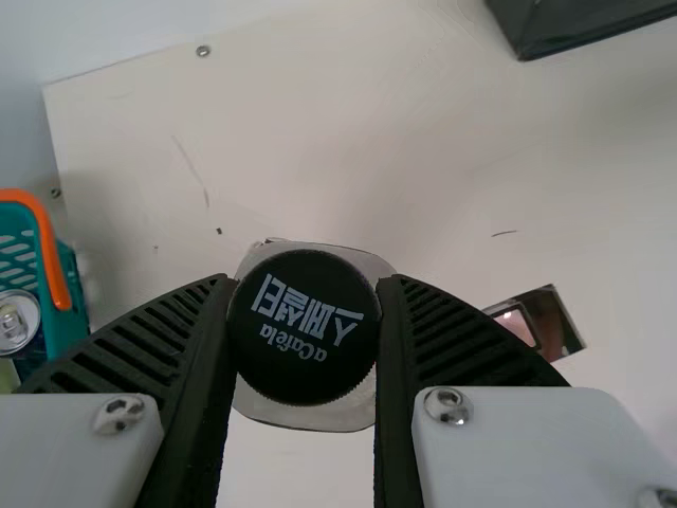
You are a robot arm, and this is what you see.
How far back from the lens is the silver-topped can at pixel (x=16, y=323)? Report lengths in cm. 34.1
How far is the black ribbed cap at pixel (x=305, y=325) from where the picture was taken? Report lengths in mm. 102
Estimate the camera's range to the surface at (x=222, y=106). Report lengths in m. 0.427
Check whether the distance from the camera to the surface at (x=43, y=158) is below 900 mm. yes
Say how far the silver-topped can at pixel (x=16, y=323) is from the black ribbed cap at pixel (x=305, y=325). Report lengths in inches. 14.0
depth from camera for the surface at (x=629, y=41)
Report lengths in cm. 45.6
